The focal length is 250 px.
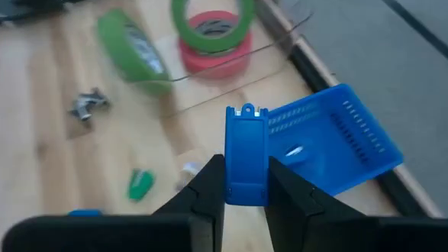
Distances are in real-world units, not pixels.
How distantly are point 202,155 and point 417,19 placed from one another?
191.4cm

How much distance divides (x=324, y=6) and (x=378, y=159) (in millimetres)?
1663

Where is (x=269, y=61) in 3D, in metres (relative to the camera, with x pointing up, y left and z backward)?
(0.104, -0.073, -0.400)

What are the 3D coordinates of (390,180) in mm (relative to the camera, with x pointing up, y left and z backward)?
(-66, -203, -303)

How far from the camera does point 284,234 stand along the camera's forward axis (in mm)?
73

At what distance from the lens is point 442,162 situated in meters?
1.178

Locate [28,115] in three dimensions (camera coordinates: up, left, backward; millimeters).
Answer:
(16, 295, -366)

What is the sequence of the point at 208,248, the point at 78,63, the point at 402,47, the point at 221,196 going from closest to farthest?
the point at 208,248 → the point at 221,196 → the point at 78,63 → the point at 402,47

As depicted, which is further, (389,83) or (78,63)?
(389,83)

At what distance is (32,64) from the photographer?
409 mm

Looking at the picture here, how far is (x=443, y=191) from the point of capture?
1122 millimetres

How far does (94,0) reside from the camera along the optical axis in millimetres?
474

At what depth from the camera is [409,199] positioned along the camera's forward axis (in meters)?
0.294

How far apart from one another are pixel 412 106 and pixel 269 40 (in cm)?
127.7

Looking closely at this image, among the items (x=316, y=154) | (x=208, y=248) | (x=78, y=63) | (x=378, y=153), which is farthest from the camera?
(x=78, y=63)

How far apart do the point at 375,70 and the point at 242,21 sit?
4.440 ft

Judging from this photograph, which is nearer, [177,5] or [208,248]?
[208,248]

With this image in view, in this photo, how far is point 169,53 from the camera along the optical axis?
1.351 feet

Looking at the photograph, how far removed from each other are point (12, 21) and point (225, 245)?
527 mm

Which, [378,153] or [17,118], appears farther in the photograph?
[17,118]

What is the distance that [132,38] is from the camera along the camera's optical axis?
298 millimetres

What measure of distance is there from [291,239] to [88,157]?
338mm

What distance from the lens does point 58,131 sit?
35.5cm
